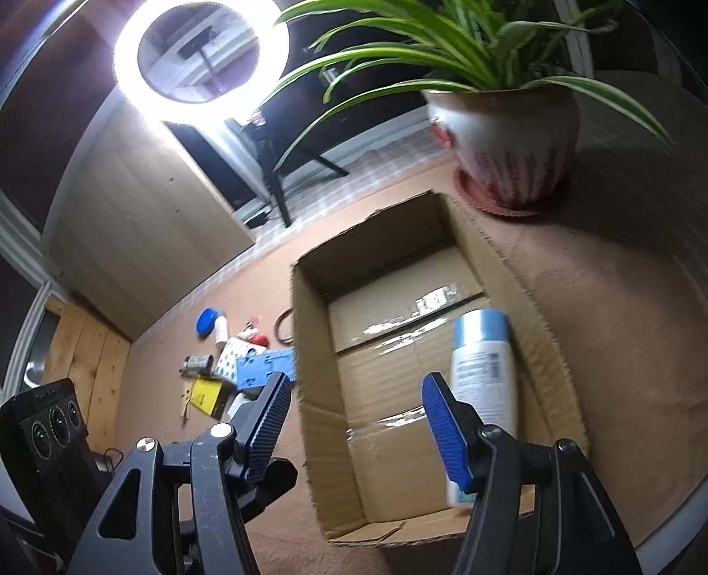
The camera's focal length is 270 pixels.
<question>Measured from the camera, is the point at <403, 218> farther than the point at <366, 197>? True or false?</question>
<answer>false</answer>
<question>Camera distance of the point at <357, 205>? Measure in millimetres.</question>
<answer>388 mm</answer>
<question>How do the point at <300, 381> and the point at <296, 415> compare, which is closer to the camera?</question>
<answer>the point at <300, 381></answer>
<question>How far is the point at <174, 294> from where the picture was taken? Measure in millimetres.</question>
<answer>538 mm</answer>
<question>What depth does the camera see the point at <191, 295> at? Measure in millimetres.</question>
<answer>527 mm</answer>
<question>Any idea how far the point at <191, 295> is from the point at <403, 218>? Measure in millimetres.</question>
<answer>495 mm</answer>
